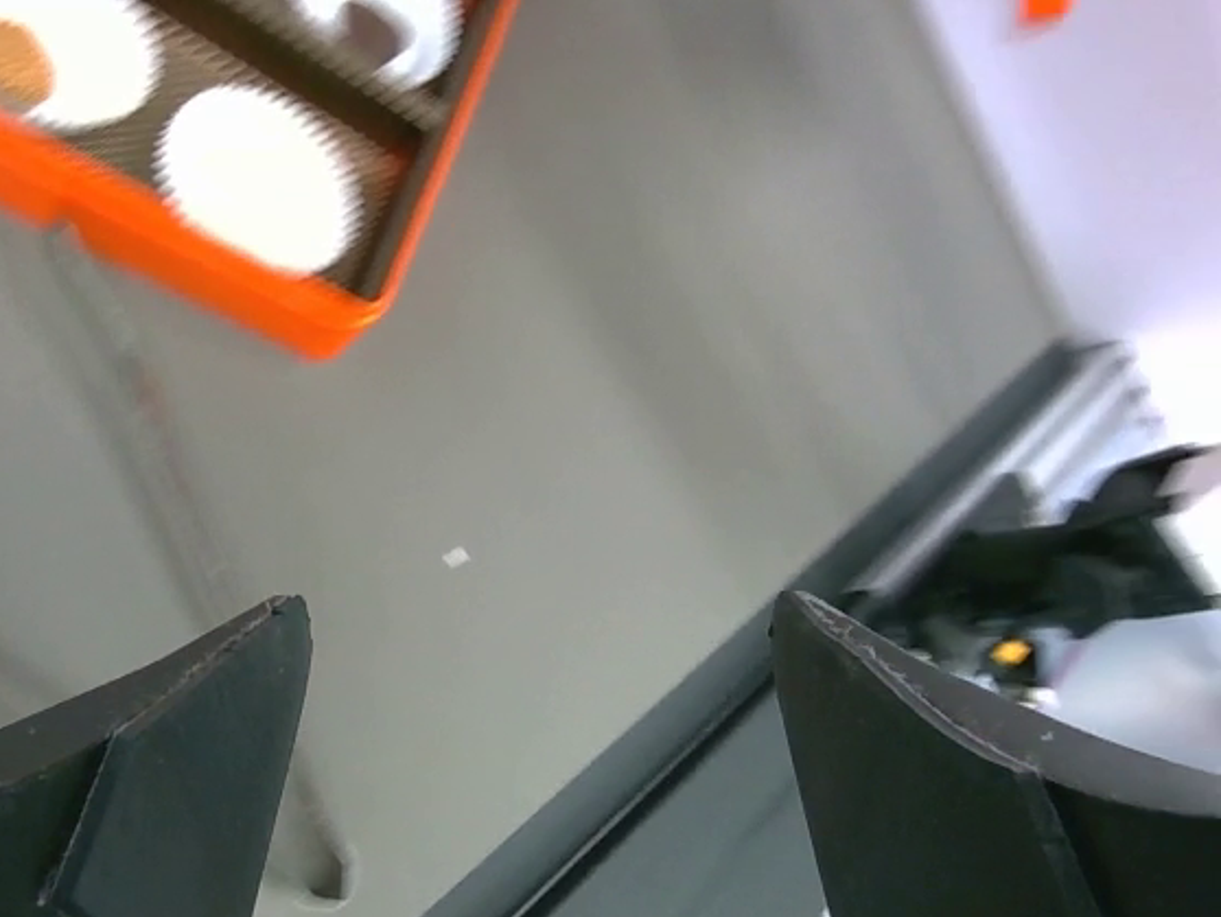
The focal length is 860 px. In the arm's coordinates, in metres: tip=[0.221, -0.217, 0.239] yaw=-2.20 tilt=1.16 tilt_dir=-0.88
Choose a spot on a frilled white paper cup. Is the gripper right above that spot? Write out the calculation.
Frilled white paper cup: pixel (254, 173)
Going straight down, the gripper lands at: (264, 661)
Gap right in the picture ~ -0.027 m
Gap up in the picture ~ 0.186 m
Picture right, in the arm's axes = (cos(yaw), sin(yaw)) = (cos(-2.20), sin(-2.20)) = (-0.589, -0.808)
Picture up, in the arm's axes = (-sin(yaw), cos(yaw)) = (0.808, -0.589)
Move = gap right * picture right + gap up * picture up = -0.027 * (-0.589, -0.808) + 0.186 * (0.808, -0.589) = (0.166, -0.088) m
Target = tip + move = (0.221, -0.217) + (0.166, -0.088) = (0.387, -0.305) m
Length of the move = sqrt(0.166**2 + (-0.088)**2) = 0.188 m
Lined up (within 0.02 m)? 0.188 >= 0.02, so no
